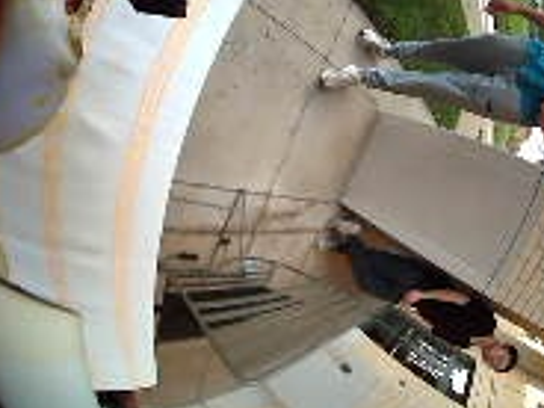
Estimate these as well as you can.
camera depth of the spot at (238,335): 16.6 inches
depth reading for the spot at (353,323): 20.9 inches
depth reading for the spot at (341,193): 63.8 inches
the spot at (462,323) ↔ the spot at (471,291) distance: 8.8 inches
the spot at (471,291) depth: 38.4 inches
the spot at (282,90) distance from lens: 38.0 inches
